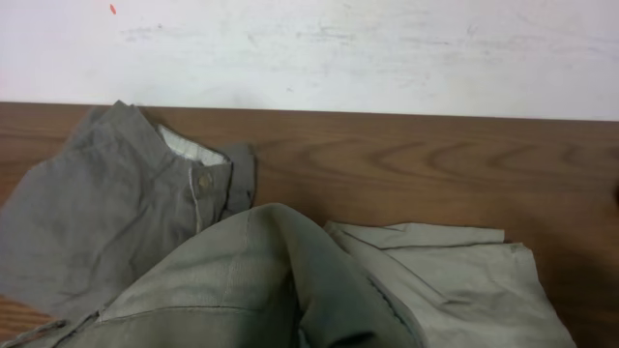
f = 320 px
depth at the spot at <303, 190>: 0.458 meters
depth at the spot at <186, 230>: 0.358 meters
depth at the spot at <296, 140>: 0.513 meters
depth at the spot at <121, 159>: 0.400 meters
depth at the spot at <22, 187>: 0.343 meters
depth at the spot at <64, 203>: 0.354 meters
